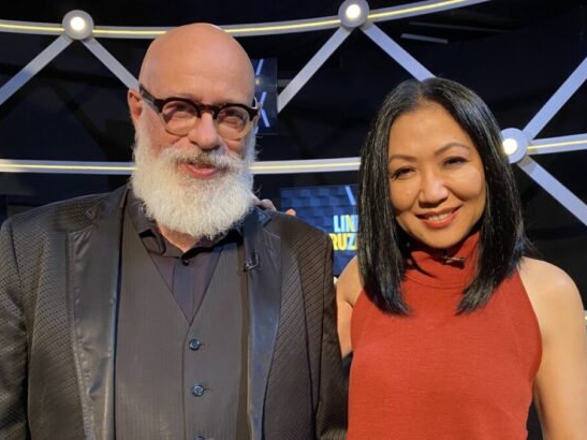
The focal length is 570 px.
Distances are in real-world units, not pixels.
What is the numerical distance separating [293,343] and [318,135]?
2518 mm

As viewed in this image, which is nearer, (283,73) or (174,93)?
(174,93)

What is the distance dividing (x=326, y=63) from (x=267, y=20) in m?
0.47

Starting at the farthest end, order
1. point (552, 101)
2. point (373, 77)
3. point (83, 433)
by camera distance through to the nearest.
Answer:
point (373, 77) > point (552, 101) > point (83, 433)

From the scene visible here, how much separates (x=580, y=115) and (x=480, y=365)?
228 centimetres

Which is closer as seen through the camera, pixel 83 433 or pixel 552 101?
pixel 83 433

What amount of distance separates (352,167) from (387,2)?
3.48 ft

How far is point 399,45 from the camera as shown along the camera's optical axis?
3.41 metres

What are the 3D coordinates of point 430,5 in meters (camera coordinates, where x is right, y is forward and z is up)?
(0.77, 3.21, 1.21)

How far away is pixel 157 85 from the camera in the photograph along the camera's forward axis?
129cm

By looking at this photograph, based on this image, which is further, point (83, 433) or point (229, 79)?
point (229, 79)

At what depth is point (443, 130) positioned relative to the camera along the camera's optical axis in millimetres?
1255

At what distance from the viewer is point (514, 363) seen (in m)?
1.23

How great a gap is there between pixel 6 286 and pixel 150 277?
0.29 m

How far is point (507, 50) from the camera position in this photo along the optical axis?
3.23m

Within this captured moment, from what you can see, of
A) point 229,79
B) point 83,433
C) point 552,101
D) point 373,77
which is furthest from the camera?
point 373,77

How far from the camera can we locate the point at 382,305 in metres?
1.35

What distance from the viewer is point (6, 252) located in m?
1.20

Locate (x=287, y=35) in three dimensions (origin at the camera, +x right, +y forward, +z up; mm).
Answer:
(-41, 3615, 1174)

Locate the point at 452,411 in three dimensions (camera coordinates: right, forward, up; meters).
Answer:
(0.34, 1.22, -0.41)

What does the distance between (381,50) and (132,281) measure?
2.72 meters

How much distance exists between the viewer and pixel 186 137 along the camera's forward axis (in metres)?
1.28

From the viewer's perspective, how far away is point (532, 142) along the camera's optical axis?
2.97 metres
